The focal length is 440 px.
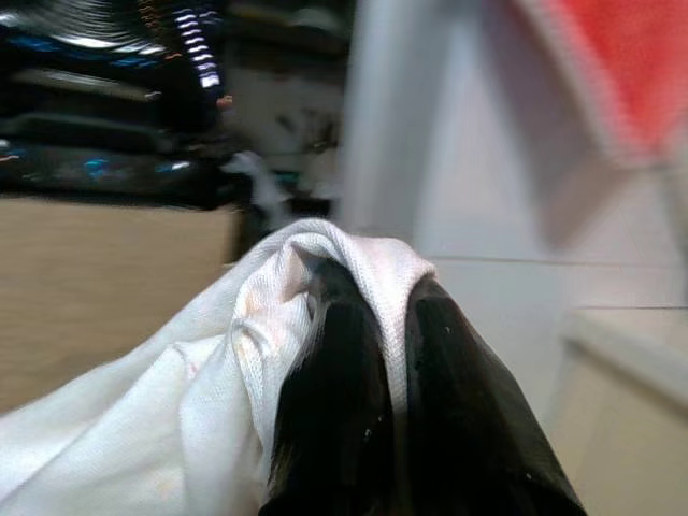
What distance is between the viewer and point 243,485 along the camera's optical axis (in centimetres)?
8.5

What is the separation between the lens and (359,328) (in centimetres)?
6.8

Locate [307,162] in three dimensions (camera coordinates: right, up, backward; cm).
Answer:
(-7.3, 18.3, -84.8)

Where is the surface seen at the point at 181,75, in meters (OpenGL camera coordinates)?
(-0.320, 0.352, -0.836)

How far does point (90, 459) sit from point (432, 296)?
9.3 cm

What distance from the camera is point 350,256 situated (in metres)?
0.084

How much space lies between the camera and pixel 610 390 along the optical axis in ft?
1.375

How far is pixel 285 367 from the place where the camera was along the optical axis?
0.267 ft

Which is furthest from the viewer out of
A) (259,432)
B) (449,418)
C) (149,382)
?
(149,382)

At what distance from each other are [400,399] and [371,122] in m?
0.361

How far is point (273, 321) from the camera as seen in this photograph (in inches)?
3.53

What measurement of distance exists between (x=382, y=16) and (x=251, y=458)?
0.385m

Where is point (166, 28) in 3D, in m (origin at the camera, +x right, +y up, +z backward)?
(-0.347, 0.441, -0.828)

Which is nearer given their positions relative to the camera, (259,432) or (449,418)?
(449,418)

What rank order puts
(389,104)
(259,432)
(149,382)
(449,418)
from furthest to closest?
(389,104) → (149,382) → (259,432) → (449,418)

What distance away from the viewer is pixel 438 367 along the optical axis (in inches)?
2.49

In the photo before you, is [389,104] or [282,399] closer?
[282,399]

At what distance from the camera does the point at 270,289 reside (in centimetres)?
9.8

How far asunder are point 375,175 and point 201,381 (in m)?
0.340

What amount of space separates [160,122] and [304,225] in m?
0.847

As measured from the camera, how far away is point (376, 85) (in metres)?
0.391

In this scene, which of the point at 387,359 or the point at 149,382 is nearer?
the point at 387,359

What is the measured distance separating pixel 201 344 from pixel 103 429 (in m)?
0.030
